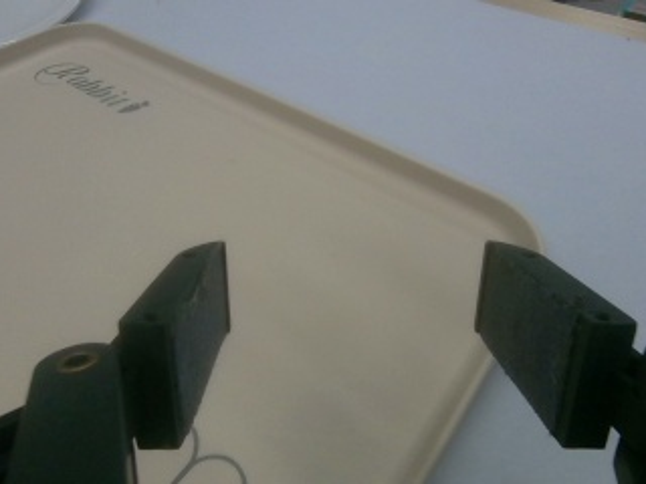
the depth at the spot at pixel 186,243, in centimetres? about 21.2 centimetres
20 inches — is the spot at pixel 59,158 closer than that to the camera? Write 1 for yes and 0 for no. 1
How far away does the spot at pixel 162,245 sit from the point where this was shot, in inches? about 8.3 inches
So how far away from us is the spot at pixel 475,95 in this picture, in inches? about 11.5 inches
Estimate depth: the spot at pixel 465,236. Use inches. about 8.5 inches
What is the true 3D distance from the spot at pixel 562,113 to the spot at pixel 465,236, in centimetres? about 13.3 centimetres
